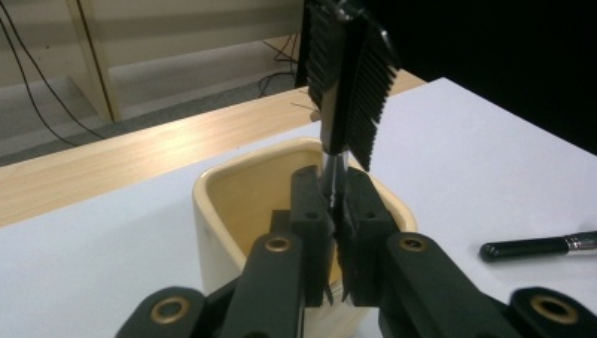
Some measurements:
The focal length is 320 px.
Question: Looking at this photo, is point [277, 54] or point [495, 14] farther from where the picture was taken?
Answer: point [277, 54]

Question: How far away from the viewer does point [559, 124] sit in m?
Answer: 0.82 meters

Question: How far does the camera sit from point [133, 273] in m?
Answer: 0.22 meters

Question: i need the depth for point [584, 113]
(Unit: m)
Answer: 0.77 meters

